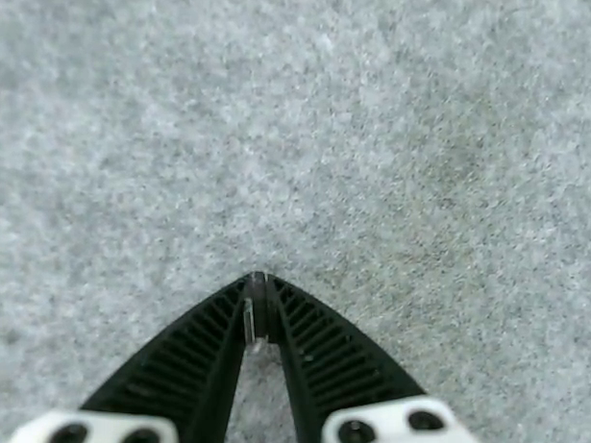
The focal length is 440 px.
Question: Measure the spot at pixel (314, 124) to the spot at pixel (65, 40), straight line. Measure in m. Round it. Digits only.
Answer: 0.07

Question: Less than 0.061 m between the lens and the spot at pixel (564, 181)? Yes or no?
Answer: no

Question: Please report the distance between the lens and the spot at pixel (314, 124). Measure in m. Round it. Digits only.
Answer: 0.12

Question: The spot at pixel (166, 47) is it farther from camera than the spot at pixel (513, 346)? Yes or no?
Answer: no

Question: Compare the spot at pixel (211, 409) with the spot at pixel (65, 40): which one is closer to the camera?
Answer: spot at pixel (211, 409)

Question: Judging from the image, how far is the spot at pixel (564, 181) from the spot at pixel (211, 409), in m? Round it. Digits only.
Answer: 0.14

